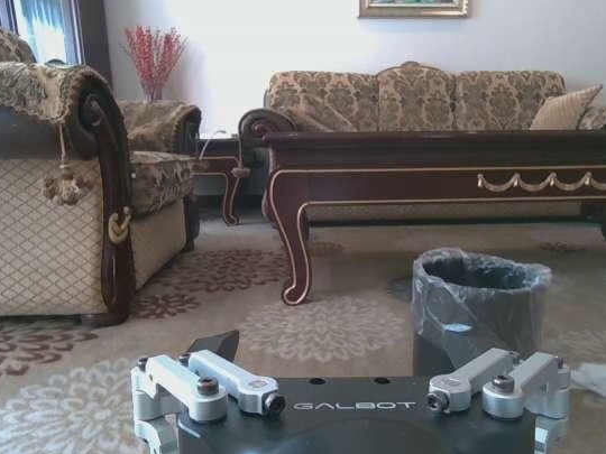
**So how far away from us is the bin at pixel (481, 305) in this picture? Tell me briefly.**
Depth: 0.67m.

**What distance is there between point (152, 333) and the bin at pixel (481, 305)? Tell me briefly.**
Roughly 0.85m.

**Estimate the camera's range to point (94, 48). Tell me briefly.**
Looks like 2.97m.

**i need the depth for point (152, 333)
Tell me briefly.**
1.16m, roughly.

